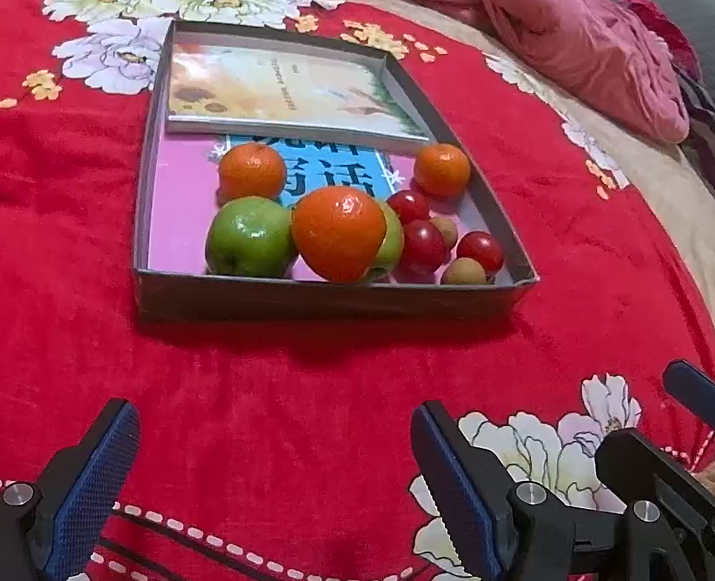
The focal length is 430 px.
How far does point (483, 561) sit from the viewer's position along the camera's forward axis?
0.223 feet

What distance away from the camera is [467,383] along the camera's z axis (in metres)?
0.232

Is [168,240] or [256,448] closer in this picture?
[256,448]

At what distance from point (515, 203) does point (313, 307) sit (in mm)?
228

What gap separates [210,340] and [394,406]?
0.095 meters

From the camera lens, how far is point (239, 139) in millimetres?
279

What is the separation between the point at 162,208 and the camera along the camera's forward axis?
0.221 m

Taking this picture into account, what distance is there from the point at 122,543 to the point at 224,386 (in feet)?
0.274

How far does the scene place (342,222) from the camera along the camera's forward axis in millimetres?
176

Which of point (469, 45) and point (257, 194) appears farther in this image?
point (469, 45)

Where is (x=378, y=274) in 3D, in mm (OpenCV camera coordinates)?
(11, -8, 223)

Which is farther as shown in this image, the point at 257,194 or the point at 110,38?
the point at 110,38

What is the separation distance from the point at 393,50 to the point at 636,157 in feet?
1.585

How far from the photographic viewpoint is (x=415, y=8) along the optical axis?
0.685m

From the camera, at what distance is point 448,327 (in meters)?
0.249

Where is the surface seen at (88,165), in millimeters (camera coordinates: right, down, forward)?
(-164, -80, 223)

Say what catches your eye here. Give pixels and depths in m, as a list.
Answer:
- grey cardboard tray (331,302): 0.206 m
- largest (339,232): 0.176 m

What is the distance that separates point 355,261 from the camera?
0.182 meters
